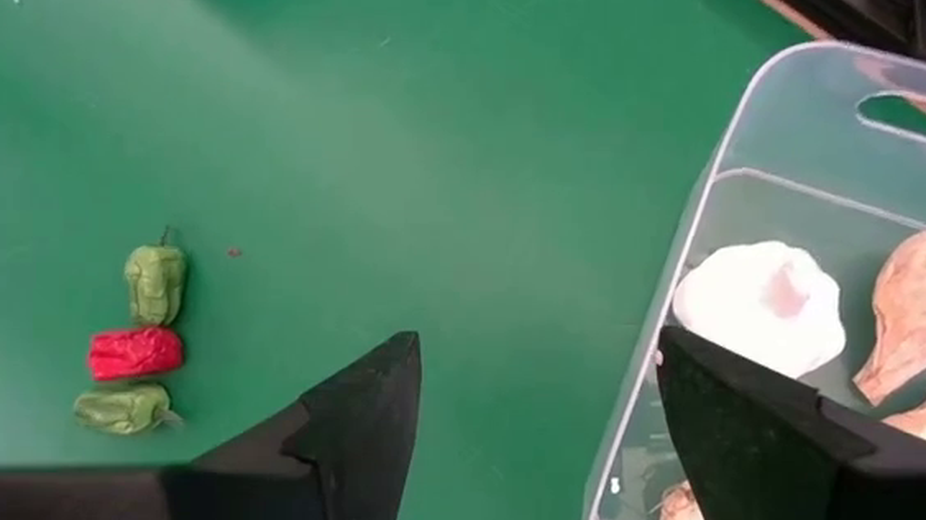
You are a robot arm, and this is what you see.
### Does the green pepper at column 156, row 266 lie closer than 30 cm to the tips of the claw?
Yes

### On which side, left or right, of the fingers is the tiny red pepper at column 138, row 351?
left

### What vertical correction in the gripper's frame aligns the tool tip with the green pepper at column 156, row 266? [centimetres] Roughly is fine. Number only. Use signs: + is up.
-3

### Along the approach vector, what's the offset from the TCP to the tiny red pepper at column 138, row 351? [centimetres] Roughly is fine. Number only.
11

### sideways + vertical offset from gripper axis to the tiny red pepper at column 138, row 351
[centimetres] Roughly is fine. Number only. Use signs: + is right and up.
[-16, -6]

